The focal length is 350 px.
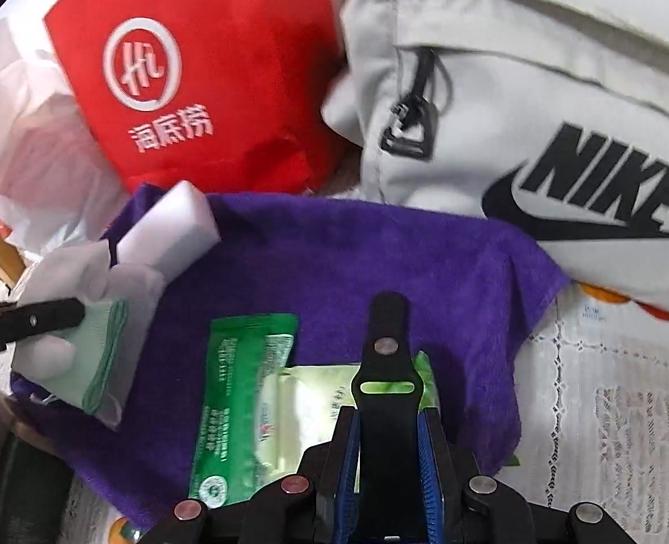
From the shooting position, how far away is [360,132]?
0.763 feet

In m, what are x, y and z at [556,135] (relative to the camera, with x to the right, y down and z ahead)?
(0.102, -0.071, 0.135)

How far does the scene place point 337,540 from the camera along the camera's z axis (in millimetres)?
57

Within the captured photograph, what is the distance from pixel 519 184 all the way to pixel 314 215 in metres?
0.126

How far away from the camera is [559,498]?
0.108 meters

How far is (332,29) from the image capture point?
0.815 ft

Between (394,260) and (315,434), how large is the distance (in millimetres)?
113

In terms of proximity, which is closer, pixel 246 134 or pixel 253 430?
pixel 253 430

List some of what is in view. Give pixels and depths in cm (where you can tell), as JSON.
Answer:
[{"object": "beige canvas Nike bag", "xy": [581, 112], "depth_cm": 12.5}, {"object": "red paper bag", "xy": [200, 66], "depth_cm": 20.5}, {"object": "bed", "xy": [667, 425], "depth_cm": 11.0}, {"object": "dark box", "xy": [17, 499]}, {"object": "flat black strap", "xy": [388, 397], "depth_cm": 11.7}]

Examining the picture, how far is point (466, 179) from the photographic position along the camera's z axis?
0.573 ft

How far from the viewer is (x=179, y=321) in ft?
0.732

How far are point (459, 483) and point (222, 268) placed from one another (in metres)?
0.217

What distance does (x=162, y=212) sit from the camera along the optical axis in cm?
22.7

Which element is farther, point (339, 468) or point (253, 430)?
point (253, 430)

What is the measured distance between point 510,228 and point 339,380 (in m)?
0.117

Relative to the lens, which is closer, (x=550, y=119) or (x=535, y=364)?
(x=550, y=119)

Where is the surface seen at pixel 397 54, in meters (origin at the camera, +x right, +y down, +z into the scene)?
(0.030, -0.127, 0.172)

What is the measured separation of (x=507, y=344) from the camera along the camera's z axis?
136 millimetres
